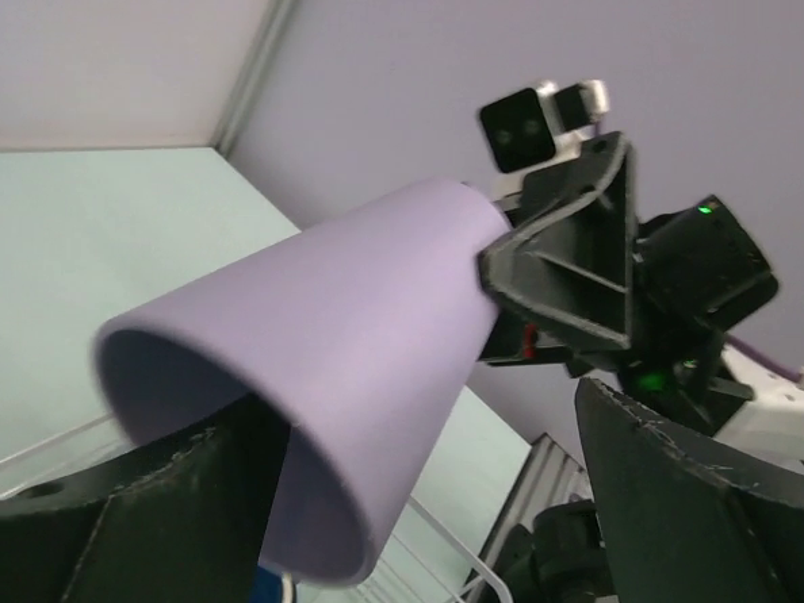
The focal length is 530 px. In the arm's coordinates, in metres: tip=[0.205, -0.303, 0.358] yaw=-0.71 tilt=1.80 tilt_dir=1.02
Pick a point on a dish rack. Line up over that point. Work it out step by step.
Dish rack: pixel (425, 573)
Where the gripper would land: (431, 391)
Offset right in the image ≈ 0.215 m
Offset up in the image ≈ 0.184 m, after correcting for the viewing angle (in raw pixels, the point is below the landing spot)
Image right, in the arm's axes = (cos(yaw), sin(yaw)) = (cos(-0.71), sin(-0.71)) = (0.758, -0.652)
Image up, in the arm's axes = (-sin(yaw), cos(yaw)) = (0.652, 0.758)
Move = offset right × image right + offset up × image up = 0.215 × (0.758, -0.652) + 0.184 × (0.652, 0.758) = (0.283, -0.001) m
Target = tip + move = (0.205, -0.303) + (0.283, -0.001) = (0.488, -0.304) m
Length of the move = √(0.283² + (-0.001)²) = 0.283 m
Lined up before moving (within 0.02 m)? 0.283 ≥ 0.02, so no
